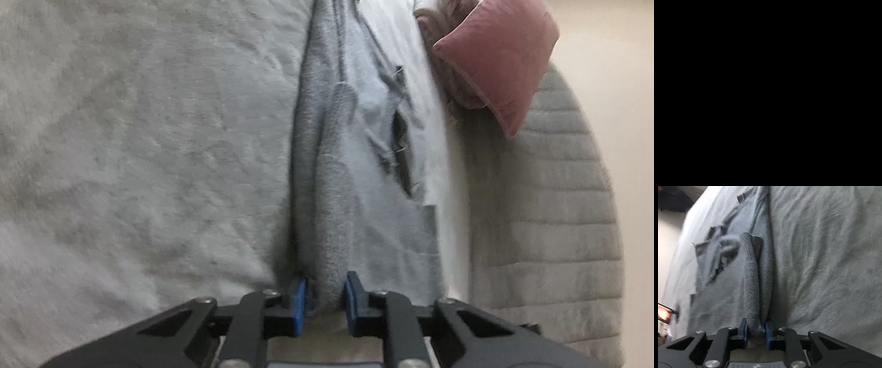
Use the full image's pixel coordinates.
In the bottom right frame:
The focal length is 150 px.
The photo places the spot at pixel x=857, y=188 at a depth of 12.3 cm.
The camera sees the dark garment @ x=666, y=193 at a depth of 163.4 cm.
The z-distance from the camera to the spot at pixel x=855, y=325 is 9.8 cm.
